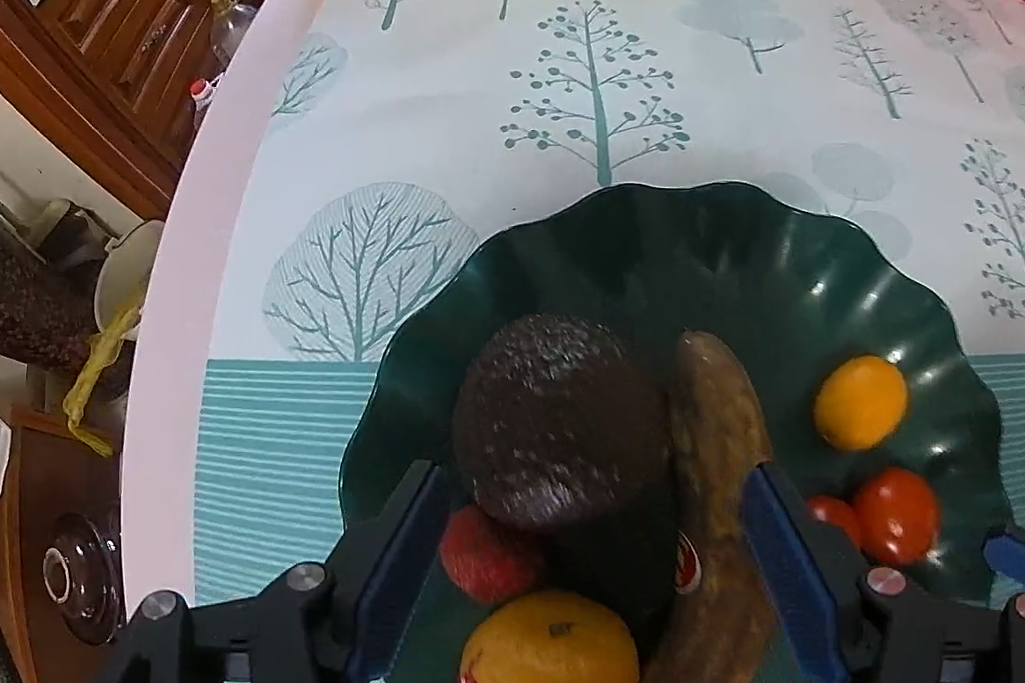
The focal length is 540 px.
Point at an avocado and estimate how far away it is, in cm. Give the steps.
Position in the image: (560, 422)
Edge pixels: (486, 343), (617, 508)
Size in pixels = sqrt((617 - 486)**2 + (508 - 343)**2) = 211 px
True size ~ 5.6 cm
Distance from the camera = focal length * true size / size in pixels = 540 * 5.6 / 211 = 14.3 cm
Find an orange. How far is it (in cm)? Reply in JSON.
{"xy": [863, 398], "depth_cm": 16.3}
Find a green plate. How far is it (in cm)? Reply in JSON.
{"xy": [800, 291], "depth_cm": 19.5}
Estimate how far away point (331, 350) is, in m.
0.20
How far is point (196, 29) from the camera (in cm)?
89.3
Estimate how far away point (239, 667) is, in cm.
6.0
